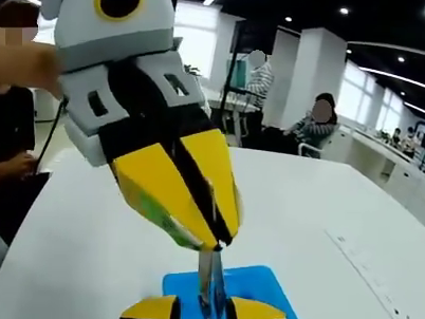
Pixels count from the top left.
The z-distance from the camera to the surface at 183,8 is 12 feet.
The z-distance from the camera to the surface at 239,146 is 8 feet.
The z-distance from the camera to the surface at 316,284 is 1 foot.
